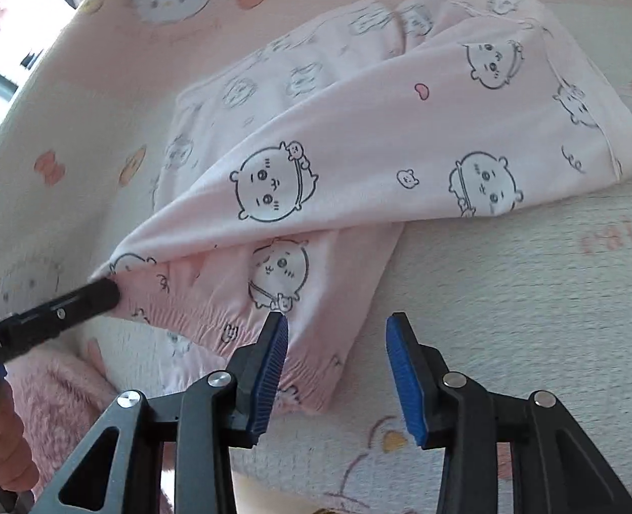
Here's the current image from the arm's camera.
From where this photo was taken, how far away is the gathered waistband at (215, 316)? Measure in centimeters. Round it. ~13 centimeters
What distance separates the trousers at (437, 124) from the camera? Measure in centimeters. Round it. ~13 centimeters
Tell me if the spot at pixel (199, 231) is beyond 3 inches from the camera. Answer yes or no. yes
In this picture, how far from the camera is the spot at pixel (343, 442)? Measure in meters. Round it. ~0.13 meters
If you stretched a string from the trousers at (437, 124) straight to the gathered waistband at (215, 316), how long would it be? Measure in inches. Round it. ~5 inches
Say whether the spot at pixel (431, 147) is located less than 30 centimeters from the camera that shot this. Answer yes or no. yes
